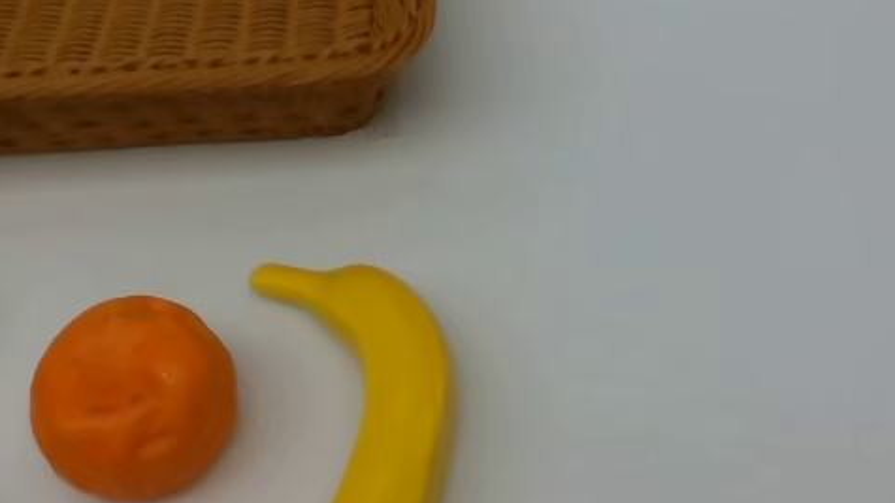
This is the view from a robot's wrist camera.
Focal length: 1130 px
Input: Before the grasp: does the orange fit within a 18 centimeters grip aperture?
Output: Yes.
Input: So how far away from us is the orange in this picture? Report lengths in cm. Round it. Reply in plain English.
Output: I'd estimate 40 centimeters.
